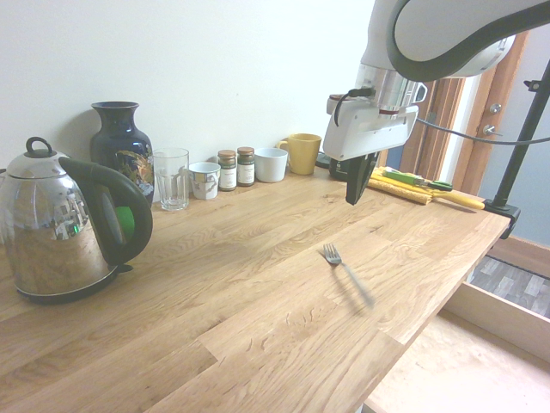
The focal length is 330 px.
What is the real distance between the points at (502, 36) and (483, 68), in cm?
10.3
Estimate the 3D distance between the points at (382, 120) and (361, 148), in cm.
5.8
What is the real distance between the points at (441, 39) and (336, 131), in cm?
17.2
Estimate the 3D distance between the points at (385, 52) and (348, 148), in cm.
13.5
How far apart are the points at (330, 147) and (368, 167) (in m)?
0.109
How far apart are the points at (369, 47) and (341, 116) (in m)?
0.108
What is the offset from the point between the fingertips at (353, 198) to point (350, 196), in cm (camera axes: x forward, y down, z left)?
-0.5, -0.3, 0.7
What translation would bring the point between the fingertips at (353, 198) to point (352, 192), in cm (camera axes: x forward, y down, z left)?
-1.4, -1.0, 0.5
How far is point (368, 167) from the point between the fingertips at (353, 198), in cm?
6.6
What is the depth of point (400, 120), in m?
0.549
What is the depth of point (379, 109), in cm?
48.7
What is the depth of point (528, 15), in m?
0.284
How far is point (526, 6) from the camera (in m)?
0.283
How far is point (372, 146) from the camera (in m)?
0.520
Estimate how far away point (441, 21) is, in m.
0.316
